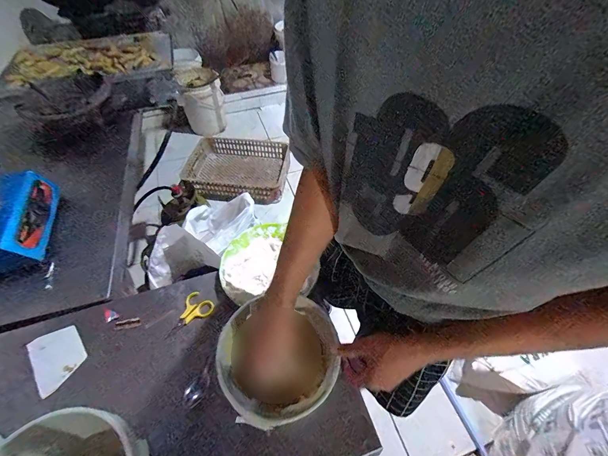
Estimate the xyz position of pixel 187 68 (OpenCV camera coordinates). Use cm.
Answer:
(-80.7, -111.2, 198.6)

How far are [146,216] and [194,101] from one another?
2.596 feet

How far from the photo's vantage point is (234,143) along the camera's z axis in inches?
74.21

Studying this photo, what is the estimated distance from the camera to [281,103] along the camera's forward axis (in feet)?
8.500

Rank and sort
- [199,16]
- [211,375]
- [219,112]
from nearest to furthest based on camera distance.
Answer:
[211,375] < [219,112] < [199,16]

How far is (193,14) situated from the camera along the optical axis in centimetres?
223.9

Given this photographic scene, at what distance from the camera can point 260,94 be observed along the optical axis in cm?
235.1

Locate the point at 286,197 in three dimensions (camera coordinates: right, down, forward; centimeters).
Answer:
(-10.7, -18.7, 175.2)

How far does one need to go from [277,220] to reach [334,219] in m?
1.324

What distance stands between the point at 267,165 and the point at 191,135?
559mm

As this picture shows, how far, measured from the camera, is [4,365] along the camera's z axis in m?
0.573

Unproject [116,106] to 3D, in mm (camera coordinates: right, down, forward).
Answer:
(-637, -414, 970)

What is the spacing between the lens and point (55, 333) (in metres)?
0.582

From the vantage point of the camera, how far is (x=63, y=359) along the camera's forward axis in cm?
55.5

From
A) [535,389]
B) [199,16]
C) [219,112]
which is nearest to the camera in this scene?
[535,389]

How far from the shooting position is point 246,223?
3.570 feet

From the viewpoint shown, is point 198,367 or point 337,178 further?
point 198,367

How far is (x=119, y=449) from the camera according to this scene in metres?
0.451

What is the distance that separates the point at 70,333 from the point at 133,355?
146 millimetres

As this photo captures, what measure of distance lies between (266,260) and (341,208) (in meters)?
0.337

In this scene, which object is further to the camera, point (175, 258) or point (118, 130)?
point (118, 130)

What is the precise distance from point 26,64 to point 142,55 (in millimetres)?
526

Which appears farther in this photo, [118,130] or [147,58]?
[147,58]
